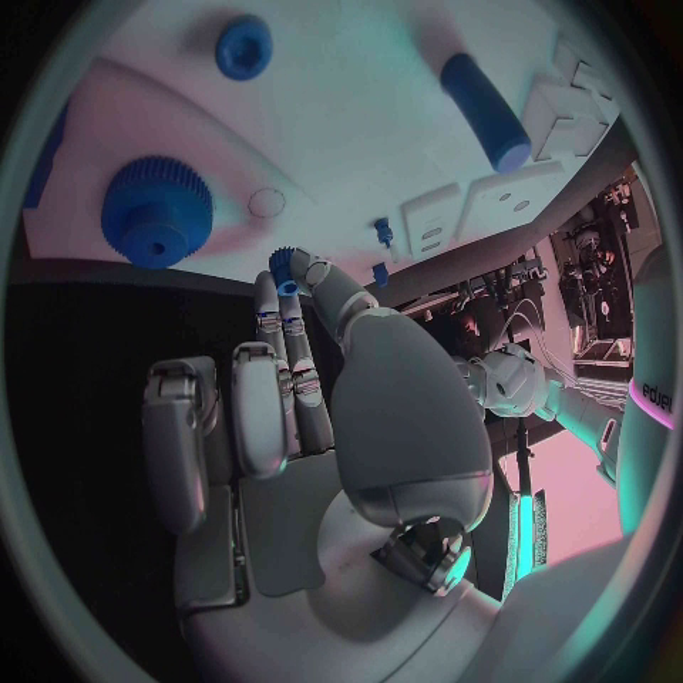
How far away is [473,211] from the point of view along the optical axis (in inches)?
5.71

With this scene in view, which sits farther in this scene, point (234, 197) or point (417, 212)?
point (417, 212)

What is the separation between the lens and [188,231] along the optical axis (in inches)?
2.93

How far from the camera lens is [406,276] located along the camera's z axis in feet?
1.172

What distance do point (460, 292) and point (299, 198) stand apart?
1.595 m

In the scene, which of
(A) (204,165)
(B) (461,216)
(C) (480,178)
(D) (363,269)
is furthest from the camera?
(D) (363,269)

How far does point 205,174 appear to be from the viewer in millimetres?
67

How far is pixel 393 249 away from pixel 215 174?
18.6 cm

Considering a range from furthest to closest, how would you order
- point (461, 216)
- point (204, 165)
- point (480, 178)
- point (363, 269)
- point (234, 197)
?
point (363, 269), point (461, 216), point (480, 178), point (234, 197), point (204, 165)

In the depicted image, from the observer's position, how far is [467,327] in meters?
1.738

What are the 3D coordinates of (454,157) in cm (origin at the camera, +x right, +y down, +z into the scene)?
(8.0, -10.0, 9.3)

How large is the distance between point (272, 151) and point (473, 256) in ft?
1.385

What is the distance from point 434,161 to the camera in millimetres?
96

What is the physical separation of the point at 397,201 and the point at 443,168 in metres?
0.042

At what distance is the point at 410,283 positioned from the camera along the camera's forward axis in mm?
425

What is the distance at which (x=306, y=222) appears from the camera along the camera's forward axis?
0.133 m

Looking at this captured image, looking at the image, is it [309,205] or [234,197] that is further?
[309,205]

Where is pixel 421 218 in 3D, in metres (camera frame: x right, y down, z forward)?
(0.078, -0.089, 0.151)

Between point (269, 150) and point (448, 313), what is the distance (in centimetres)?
222.4

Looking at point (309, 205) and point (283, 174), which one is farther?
point (309, 205)

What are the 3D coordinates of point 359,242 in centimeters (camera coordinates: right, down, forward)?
(2.3, -8.0, 18.4)

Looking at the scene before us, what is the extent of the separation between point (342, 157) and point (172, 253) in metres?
0.098

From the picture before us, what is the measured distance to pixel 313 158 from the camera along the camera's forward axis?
0.077 metres
